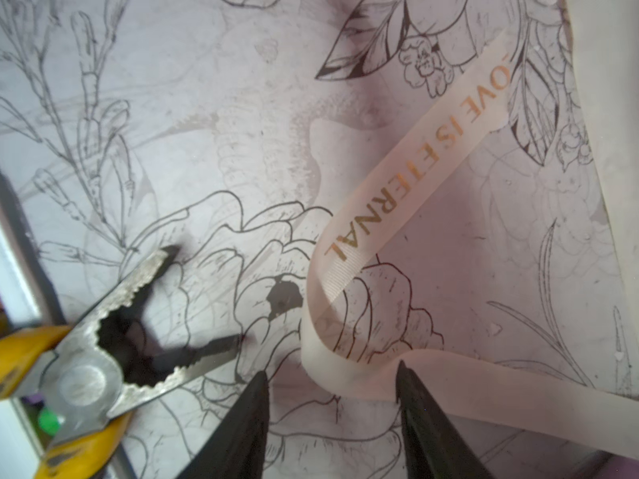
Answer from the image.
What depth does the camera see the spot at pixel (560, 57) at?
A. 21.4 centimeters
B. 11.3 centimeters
B
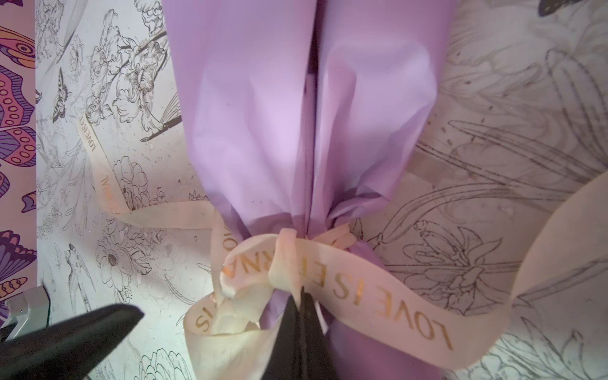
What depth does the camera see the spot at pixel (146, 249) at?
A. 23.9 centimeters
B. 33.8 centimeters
A
